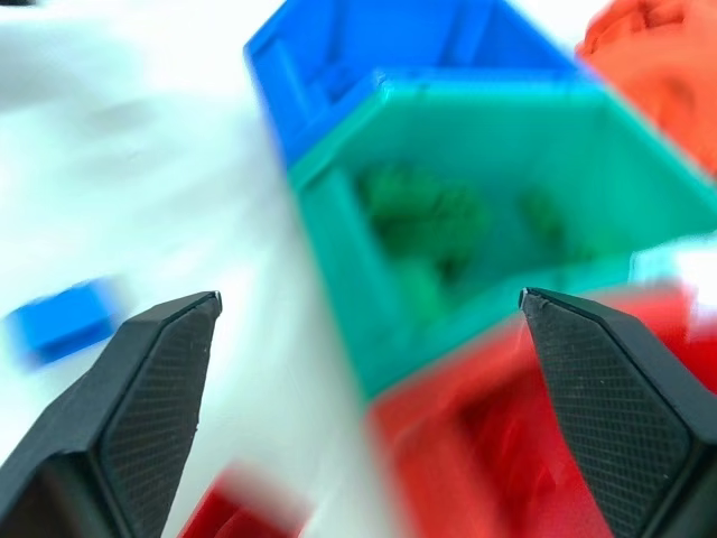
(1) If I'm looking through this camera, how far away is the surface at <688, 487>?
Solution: It's roughly 5.6cm from the lens.
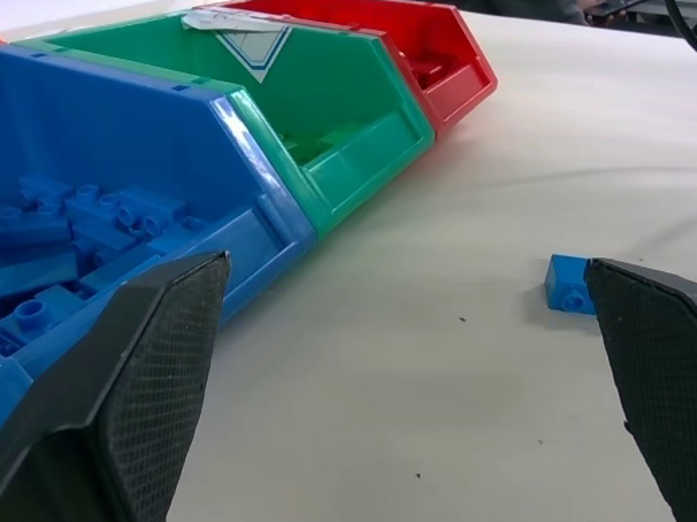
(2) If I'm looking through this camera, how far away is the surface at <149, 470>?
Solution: It's roughly 6.8cm from the lens.
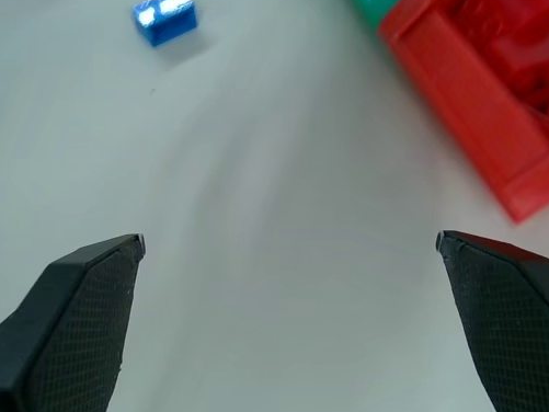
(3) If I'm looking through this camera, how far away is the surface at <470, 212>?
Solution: It's roughly 19.8cm from the lens.
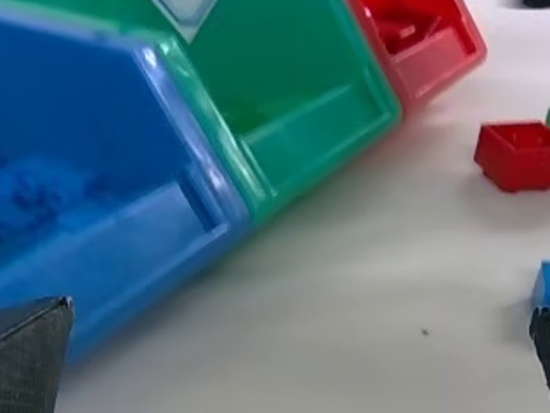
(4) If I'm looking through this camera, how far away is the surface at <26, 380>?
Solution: It's roughly 8.1cm from the lens.
